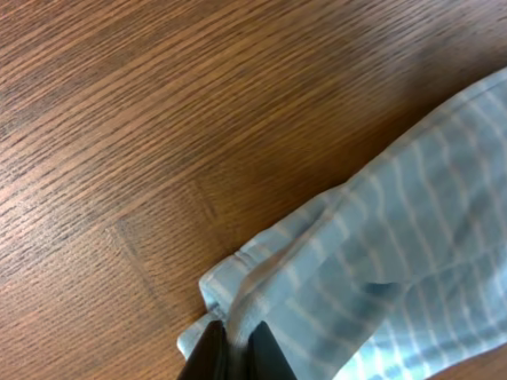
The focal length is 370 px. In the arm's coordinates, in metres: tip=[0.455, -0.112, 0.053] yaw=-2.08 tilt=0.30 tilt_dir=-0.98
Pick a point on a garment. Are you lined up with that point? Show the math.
Garment: pixel (435, 258)
Going straight down, the gripper lands at: (218, 258)
Offset right in the picture: about 0.094 m
Offset up in the picture: about 0.000 m
Picture right, in the arm's axes = (cos(yaw), sin(yaw)) = (cos(-2.08), sin(-2.08)) = (-0.487, -0.873)
Picture up, in the arm's axes = (-sin(yaw), cos(yaw)) = (0.873, -0.487)
Move = offset right * picture right + offset up * picture up = 0.094 * (-0.487, -0.873) + 0.000 * (0.873, -0.487) = (-0.046, -0.082) m
Goal = tip + move = (0.455, -0.112) + (-0.046, -0.082) = (0.409, -0.194) m
Length of the move = sqrt((-0.046)^2 + (-0.082)^2) = 0.094 m
Lined up (within 0.02 m)? 0.094 >= 0.02, so no
